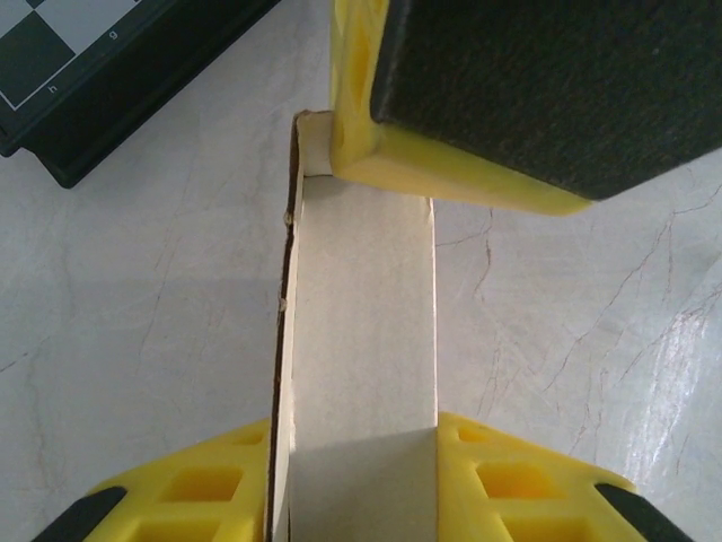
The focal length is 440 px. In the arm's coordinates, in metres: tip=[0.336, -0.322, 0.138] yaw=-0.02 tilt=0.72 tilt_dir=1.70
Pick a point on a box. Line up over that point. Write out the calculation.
Box: pixel (361, 293)
Spot straight below the gripper: (358, 440)
Offset right in the picture ≈ 0.002 m
Offset up in the picture ≈ 0.028 m
Picture right, in the arm's axes = (cos(yaw), sin(yaw)) = (cos(-0.02), sin(-0.02)) = (1.000, -0.020)
Picture up, in the arm's axes = (-sin(yaw), cos(yaw)) = (0.020, 1.000)
Move = offset right × picture right + offset up × picture up = 0.002 × (1.000, -0.020) + 0.028 × (0.020, 1.000) = (0.003, 0.028) m
Goal = tip + move = (0.336, -0.322) + (0.003, 0.028) = (0.339, -0.294) m
Length of the move = √(0.003² + 0.028²) = 0.028 m
Lined up before the move (within 0.02 m)? 0.028 ≥ 0.02, so no
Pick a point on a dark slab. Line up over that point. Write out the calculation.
Dark slab: pixel (90, 68)
Spot straight below the gripper: (358, 440)
Offset right in the picture ≈ -0.138 m
Offset up in the picture ≈ 0.162 m
Picture right, in the arm's axes = (cos(yaw), sin(yaw)) = (cos(-0.02), sin(-0.02)) = (1.000, -0.020)
Picture up, in the arm's axes = (-sin(yaw), cos(yaw)) = (0.020, 1.000)
Move = offset right × picture right + offset up × picture up = -0.138 × (1.000, -0.020) + 0.162 × (0.020, 1.000) = (-0.135, 0.165) m
Goal = tip + move = (0.336, -0.322) + (-0.135, 0.165) = (0.201, -0.157) m
Length of the move = √((-0.135)² + 0.165²) = 0.213 m
Lined up before the move (within 0.02 m)? 0.213 ≥ 0.02, so no
